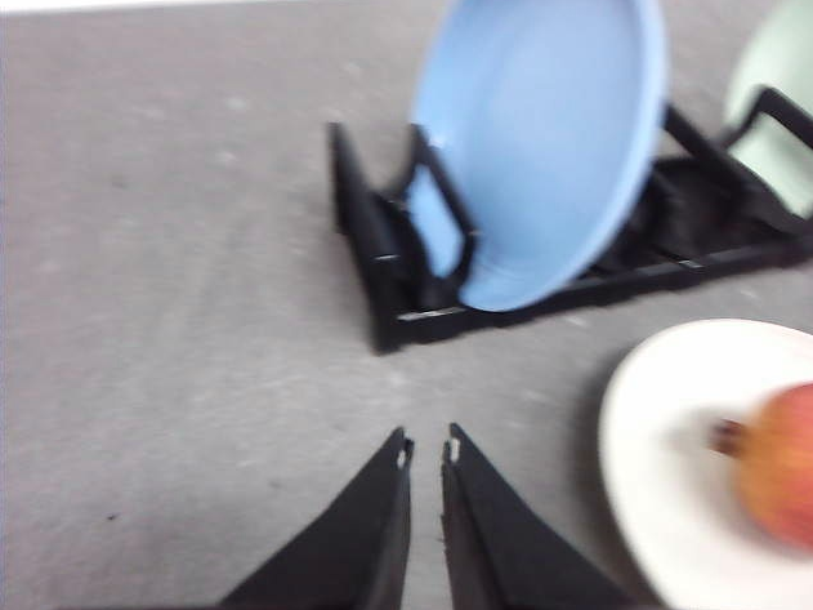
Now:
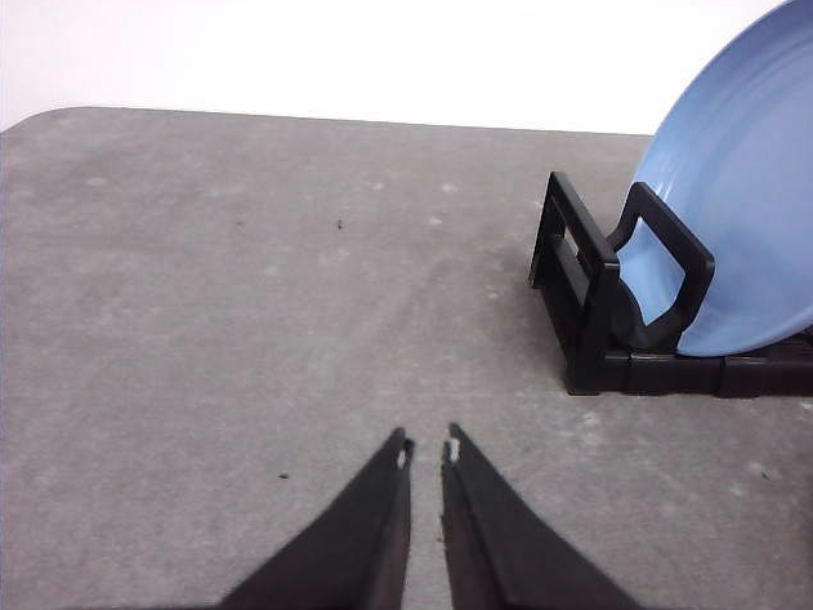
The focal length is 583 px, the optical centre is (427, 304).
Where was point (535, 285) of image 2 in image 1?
[341, 231]
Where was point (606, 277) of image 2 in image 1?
[385, 269]
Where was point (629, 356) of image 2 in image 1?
[421, 315]
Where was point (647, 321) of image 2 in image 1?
[435, 272]
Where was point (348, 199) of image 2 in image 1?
[122, 139]
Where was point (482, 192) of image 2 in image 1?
[276, 105]
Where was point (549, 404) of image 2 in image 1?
[358, 372]
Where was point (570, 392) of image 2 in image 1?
[376, 354]
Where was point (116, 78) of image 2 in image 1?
out of view
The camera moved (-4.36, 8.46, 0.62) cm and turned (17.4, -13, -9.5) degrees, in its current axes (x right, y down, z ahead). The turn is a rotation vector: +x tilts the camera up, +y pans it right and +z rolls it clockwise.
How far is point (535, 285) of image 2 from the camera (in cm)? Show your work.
In image 1: (341, 231)
Lens distortion: small
Without the rotation = (341, 231) rotated by (-17.4, 13, 9.5) degrees = (473, 407)
Shift in y = 407 - 285 = 122 px
Pixels from centre = 407 - 304 = 103 px
Depth = (focal length * move down - pixels from centre * move ahead) / shift = (583 * 8.46 - 103 * 0.62) / 122 = (4932.18 - 63.86) / 122 = 4868.32 / 122 = 39.9 cm
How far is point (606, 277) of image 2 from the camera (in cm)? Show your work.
In image 1: (385, 269)
Lens distortion: small
Without the rotation = (385, 269) rotated by (-17.4, 13, 9.5) degrees = (511, 454)
Shift in y = 454 - 277 = 177 px
Pixels from centre = 454 - 304 = 150 px
Depth = (focal length * move down - pixels from centre * move ahead) / shift = (583 * 8.46 - 150 * 0.62) / 177 = (4932.18 - 93) / 177 = 4839.18 / 177 = 27.3 cm
